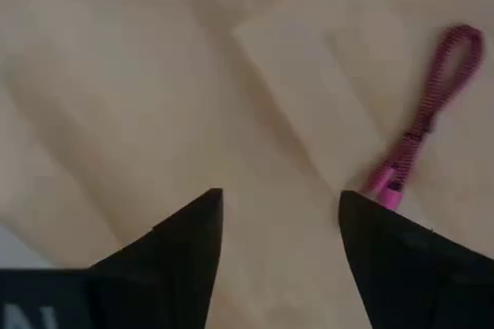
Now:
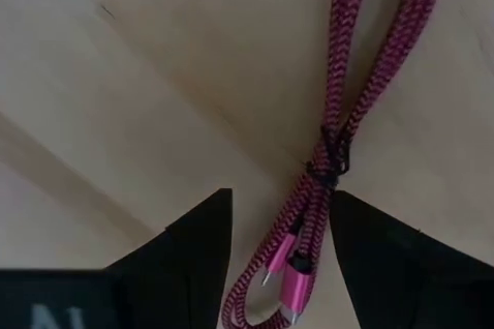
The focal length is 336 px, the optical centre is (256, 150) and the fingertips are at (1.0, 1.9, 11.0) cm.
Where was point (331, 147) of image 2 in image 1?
[424, 119]
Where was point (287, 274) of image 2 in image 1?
[386, 192]
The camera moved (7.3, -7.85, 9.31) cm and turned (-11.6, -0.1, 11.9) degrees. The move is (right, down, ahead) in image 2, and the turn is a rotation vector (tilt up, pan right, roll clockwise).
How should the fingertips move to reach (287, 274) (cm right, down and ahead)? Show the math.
Same point in image 1: (386, 192)
Lens distortion: small
With the camera's turn undone = (386, 192) rotated by (11.6, 0.1, -11.9) degrees = (386, 96)
Parallax in y = 96 - 274 = -178 px
Pixels from centre = 96 - 150 = -54 px
Depth = (focal length × move down - pixels from centre × move ahead) / parallax = (336 × (-7.85) - (-54) × 9.31) / (-178) = (-2637.6 - (-502.74)) / (-178) = -2134.86 / (-178) = 12.0 cm
Right of the camera = (x - centre x) × depth / focal length = (287 - 256) × 12.0 / 336 = 1.1 cm
Down from the camera = (y - centre y) × depth / focal length = (274 - 150) × 12.0 / 336 = 4.4 cm
Offset = (right, down, depth) - fingertips = (1.1, 4.4, 12.0) - (1.0, 1.9, 11.0) = (0.1, 2.5, 1.0) cm
If I closed now, would that point be between the fingertips? no
